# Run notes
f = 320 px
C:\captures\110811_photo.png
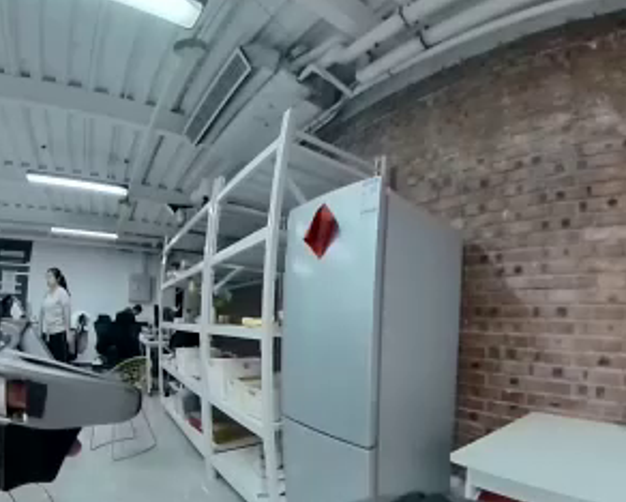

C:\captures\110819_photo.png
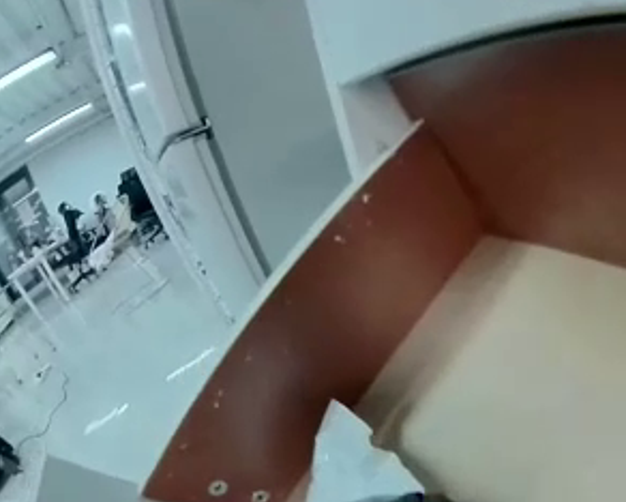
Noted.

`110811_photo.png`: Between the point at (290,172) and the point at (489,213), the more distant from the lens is the point at (290,172).
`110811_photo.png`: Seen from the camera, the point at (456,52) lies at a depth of 1.71 meters.
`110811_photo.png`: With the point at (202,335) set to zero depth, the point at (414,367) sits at -1.12 meters.
